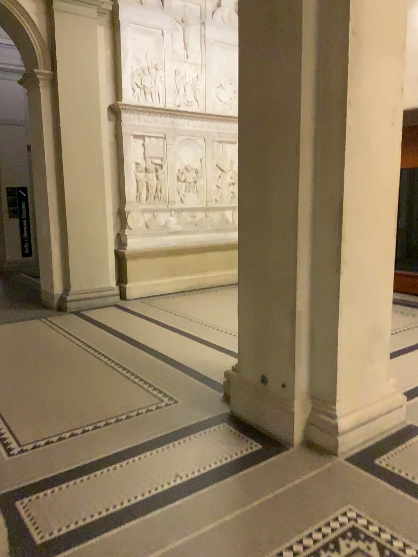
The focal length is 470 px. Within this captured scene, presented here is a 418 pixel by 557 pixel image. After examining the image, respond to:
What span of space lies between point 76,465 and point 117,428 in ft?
1.47

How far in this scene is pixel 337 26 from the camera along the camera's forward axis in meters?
2.59

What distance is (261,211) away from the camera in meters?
2.96

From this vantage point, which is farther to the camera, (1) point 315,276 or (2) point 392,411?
(2) point 392,411

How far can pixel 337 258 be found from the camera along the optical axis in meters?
2.76

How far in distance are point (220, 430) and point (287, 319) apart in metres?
0.86

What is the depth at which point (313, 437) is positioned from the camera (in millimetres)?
2844

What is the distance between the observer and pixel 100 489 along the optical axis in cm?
243

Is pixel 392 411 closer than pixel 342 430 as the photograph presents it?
No

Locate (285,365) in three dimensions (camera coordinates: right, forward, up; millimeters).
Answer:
(483, 2914, -584)

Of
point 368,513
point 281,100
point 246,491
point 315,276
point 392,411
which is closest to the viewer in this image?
point 368,513

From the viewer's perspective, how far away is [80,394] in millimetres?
3604

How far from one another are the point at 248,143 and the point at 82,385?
2297 millimetres

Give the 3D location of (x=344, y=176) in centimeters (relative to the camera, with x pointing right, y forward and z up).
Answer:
(78, 267, 55)

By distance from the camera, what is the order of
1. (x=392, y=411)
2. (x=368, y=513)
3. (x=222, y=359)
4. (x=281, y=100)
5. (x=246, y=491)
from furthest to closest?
(x=222, y=359) → (x=392, y=411) → (x=281, y=100) → (x=246, y=491) → (x=368, y=513)

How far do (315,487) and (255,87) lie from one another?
2.33 meters

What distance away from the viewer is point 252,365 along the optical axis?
3.16 meters

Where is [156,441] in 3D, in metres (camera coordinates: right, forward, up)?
(-0.32, 2.89, -1.05)

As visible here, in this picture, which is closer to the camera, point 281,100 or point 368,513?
point 368,513

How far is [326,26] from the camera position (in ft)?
8.51

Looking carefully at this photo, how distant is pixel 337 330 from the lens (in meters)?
2.82

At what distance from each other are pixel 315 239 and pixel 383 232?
479 mm

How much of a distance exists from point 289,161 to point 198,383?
199 centimetres
